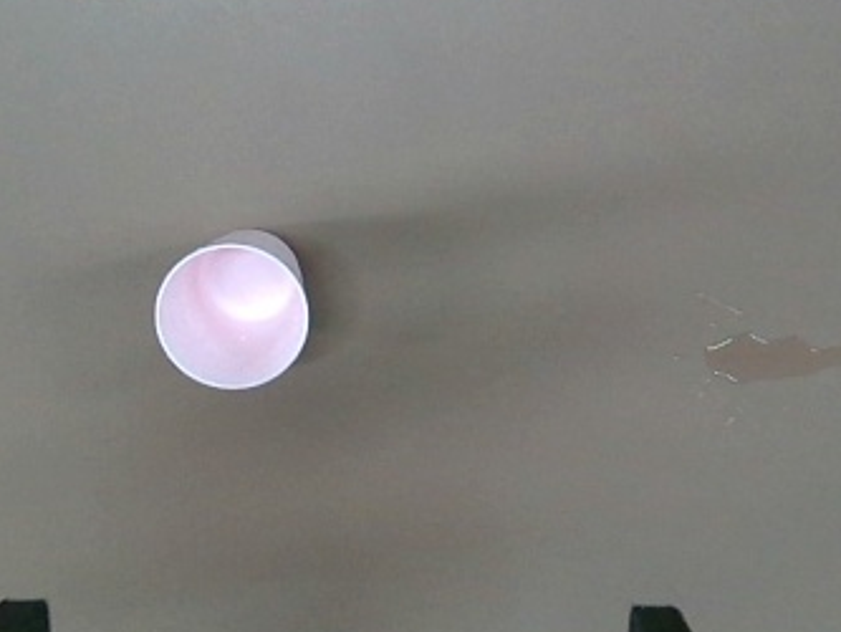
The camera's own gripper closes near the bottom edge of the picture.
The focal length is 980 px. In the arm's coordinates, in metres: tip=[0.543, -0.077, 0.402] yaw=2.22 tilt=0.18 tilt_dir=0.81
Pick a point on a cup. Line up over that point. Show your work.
Cup: at (233, 319)
Spot straight below the gripper: (367, 175)
Gap right in the image ≈ -0.078 m
Gap up in the image ≈ -0.078 m
Image right, in the arm's axes = (cos(yaw), sin(yaw)) = (cos(2.22), sin(2.22)) = (-0.605, 0.797)
Image up, in the arm's axes = (-sin(yaw), cos(yaw)) = (-0.797, -0.605)
Move = gap right · image right + gap up · image up = -0.078 · (-0.605, 0.797) + (-0.078) · (-0.797, -0.605) = (0.109, -0.015) m
Target = tip + move = (0.543, -0.077) + (0.109, -0.015) = (0.652, -0.092) m
Distance to move = √(0.109² + (-0.015)²) = 0.110 m
Lined up before moving (within 0.02 m)? 0.110 ≥ 0.02, so no
